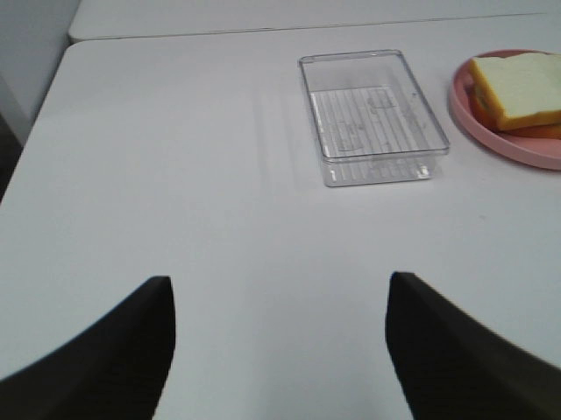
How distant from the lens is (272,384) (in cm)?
34.2

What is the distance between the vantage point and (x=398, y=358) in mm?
112

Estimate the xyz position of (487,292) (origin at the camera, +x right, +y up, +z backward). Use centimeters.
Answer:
(18.7, -9.2, -39.2)

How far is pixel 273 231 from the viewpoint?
43.9 centimetres

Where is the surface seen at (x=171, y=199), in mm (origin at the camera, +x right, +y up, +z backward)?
(-116, -10, -467)

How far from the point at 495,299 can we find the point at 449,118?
0.818 ft

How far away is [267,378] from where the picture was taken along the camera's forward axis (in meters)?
0.34

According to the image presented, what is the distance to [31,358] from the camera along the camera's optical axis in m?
0.36

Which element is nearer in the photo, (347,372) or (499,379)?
(499,379)

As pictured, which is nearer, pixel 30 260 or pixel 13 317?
pixel 13 317

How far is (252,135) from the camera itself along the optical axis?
0.53 m

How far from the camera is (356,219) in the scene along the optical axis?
448 millimetres

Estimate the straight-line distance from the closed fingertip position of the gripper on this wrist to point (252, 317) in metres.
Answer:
0.27

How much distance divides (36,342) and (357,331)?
270 mm

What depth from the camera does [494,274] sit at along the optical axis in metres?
0.40

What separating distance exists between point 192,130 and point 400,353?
0.47 meters

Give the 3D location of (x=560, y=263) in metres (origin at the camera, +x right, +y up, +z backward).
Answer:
(0.265, -0.069, -0.410)

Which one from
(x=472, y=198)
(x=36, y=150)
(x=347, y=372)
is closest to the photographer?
(x=347, y=372)

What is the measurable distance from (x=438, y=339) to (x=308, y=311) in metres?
0.30

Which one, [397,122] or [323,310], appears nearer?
[323,310]

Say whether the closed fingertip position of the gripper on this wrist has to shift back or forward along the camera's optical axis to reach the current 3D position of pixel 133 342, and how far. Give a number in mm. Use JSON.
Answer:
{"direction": "back", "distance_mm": 31}

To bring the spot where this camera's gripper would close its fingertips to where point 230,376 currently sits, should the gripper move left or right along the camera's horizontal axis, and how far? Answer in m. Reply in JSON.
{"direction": "left", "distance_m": 0.038}

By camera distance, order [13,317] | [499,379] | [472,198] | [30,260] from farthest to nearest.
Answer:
1. [472,198]
2. [30,260]
3. [13,317]
4. [499,379]

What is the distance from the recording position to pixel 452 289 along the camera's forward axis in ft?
1.29

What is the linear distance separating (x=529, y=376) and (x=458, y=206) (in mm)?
413

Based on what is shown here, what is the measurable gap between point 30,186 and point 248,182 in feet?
0.79

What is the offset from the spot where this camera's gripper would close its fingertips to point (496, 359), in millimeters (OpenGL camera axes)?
(38, 2, 44)
